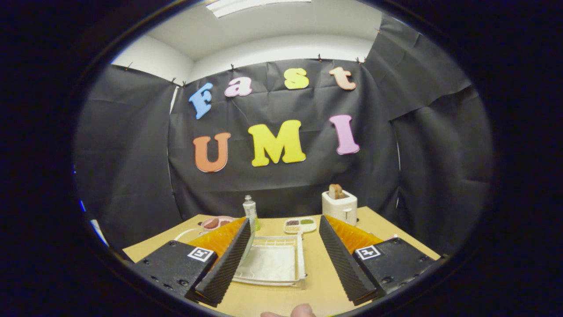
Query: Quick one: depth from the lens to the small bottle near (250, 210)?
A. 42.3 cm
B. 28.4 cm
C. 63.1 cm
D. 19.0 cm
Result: C
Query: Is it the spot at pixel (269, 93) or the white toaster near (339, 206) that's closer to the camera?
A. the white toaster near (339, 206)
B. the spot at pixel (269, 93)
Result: A
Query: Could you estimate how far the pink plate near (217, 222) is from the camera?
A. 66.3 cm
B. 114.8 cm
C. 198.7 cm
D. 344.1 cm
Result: A
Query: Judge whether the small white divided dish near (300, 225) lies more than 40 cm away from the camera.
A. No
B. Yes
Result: B
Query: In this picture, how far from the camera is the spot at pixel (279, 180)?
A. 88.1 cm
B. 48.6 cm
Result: A
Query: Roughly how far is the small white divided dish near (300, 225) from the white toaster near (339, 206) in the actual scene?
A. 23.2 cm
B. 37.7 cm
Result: A
